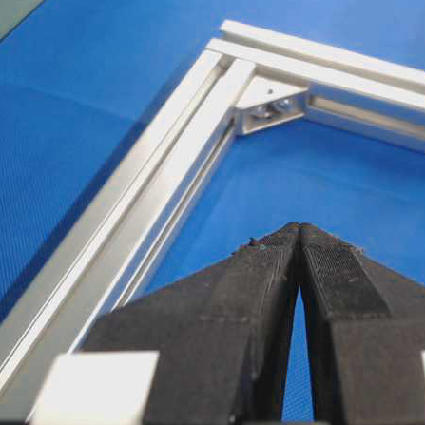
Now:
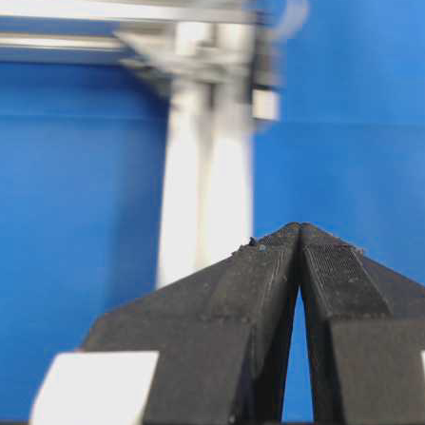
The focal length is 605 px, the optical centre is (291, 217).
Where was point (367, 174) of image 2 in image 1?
out of view
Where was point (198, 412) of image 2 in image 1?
on the gripper
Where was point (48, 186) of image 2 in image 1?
out of view
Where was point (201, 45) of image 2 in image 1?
out of view
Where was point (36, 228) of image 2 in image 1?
out of view
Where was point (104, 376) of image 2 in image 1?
on the gripper
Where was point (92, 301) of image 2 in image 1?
out of view
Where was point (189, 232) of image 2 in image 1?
out of view
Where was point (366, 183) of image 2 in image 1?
out of view
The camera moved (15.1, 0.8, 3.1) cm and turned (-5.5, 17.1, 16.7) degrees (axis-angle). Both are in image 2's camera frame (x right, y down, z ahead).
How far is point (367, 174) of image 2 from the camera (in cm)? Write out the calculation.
In image 1: out of view, so can't triangulate
Depth by eye ≈ 28.1 cm
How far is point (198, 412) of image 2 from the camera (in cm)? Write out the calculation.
In image 1: it moves with the camera, so can't triangulate
Depth by eye ≈ 6.2 cm
